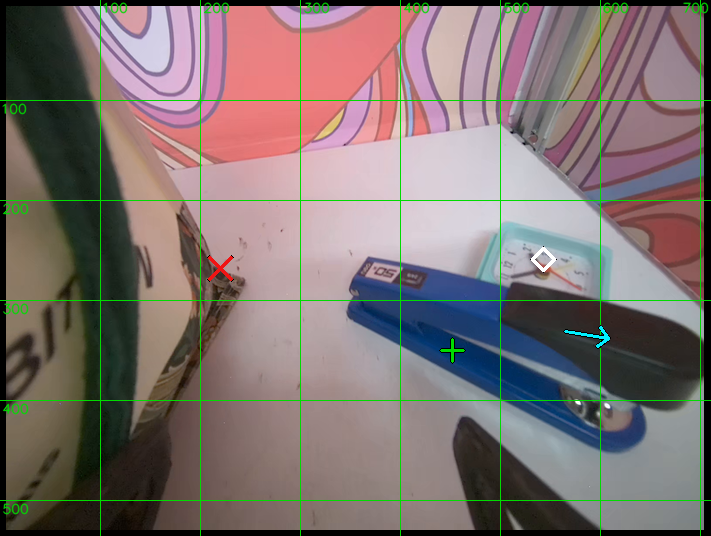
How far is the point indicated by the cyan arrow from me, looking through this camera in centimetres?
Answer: 13.4
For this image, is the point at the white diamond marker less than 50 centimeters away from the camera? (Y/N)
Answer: Y
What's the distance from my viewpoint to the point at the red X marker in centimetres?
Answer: 24.2
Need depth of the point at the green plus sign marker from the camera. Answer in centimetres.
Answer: 17.9
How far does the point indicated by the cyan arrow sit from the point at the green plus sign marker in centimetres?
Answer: 6.7
